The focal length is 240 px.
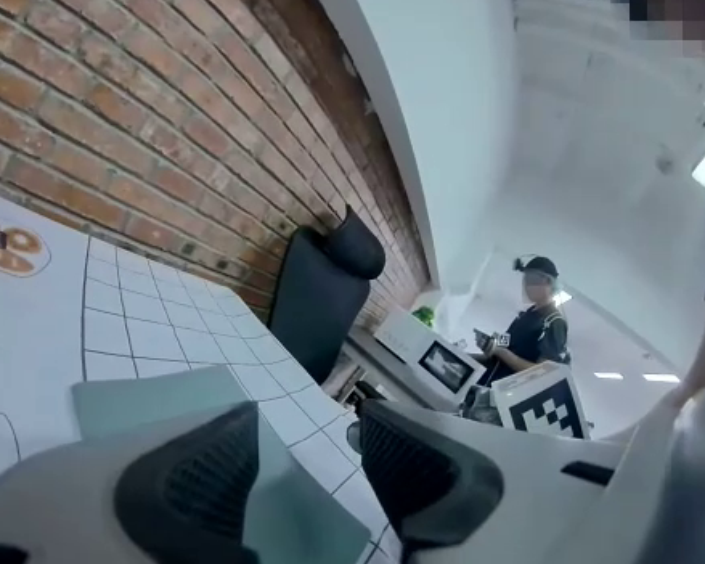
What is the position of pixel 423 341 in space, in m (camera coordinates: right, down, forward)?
(0.400, 0.330, 1.339)

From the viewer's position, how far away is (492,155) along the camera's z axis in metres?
1.503

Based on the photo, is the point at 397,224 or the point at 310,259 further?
the point at 397,224

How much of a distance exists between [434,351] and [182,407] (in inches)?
50.93

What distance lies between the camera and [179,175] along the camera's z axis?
1.286ft

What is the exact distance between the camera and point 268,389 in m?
0.302

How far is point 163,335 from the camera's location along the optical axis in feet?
0.776

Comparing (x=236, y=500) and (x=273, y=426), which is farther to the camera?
(x=273, y=426)

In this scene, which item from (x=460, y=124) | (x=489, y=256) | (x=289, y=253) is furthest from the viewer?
(x=489, y=256)

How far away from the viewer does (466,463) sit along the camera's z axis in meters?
0.060

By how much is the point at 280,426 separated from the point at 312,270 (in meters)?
0.507

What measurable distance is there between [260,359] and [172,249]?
34.0cm

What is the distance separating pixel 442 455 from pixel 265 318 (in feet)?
2.745

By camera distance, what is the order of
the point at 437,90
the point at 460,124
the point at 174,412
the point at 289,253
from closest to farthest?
the point at 174,412 < the point at 289,253 < the point at 437,90 < the point at 460,124

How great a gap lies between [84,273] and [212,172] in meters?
0.344

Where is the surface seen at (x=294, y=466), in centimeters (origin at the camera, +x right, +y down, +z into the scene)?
(-5.2, 18.8, 20.5)

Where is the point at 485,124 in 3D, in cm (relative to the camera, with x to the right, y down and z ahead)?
(77.5, -87.0, 117.4)

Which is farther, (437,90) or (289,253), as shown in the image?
(437,90)

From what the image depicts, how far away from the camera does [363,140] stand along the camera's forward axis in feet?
2.495

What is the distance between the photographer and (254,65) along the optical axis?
0.385m

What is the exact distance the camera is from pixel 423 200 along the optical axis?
1023 mm

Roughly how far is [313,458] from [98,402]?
0.221 metres

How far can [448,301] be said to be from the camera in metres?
2.455
